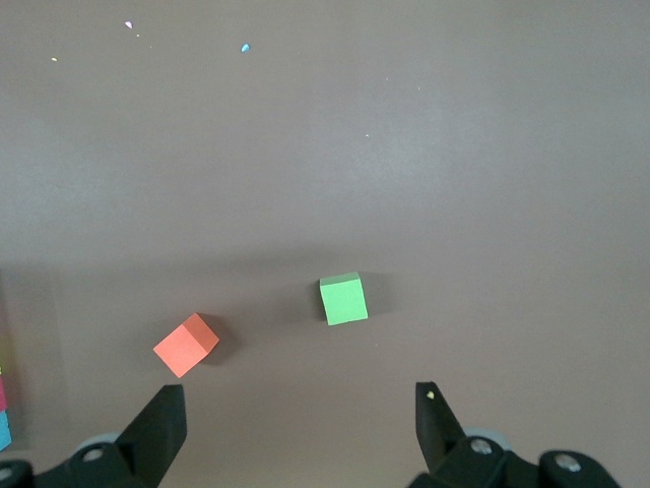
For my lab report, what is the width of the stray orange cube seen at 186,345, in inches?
2.3 inches.
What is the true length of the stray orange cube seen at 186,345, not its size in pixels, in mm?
83 millimetres.
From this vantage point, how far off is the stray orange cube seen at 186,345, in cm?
57.6 centimetres.
